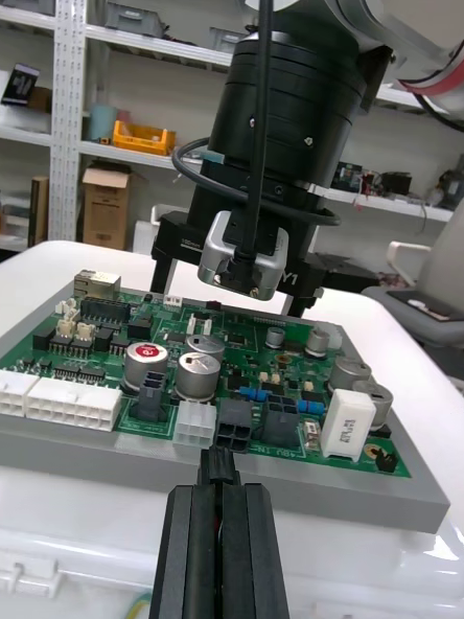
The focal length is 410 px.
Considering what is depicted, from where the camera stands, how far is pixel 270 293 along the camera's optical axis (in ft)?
0.635

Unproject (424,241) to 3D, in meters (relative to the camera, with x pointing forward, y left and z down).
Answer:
(2.694, -1.268, -0.451)

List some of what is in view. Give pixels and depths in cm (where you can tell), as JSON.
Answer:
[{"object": "black connector", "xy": [234, 437], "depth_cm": 14.7}, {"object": "green circuit board", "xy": [109, 345], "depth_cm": 20.7}, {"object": "thin green-yellow wire", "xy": [128, 616]}]

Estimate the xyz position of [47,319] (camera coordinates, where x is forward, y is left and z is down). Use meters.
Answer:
(0.222, 0.100, 0.005)

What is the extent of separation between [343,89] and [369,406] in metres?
0.177

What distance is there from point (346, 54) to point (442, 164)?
2.849m

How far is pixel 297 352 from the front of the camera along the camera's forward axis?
23.2 centimetres

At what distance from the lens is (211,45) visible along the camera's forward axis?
2.096 metres

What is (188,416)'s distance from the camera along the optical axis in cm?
15.0

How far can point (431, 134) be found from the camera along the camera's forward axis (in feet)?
8.420

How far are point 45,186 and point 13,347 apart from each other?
2378mm

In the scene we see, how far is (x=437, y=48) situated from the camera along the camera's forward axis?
23.6cm

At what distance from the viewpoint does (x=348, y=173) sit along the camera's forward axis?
2.332 meters

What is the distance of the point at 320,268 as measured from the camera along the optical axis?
0.859ft

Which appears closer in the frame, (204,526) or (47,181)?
(204,526)

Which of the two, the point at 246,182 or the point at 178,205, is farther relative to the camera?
the point at 178,205

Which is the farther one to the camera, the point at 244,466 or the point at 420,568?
the point at 420,568

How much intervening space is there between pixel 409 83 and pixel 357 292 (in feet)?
7.632
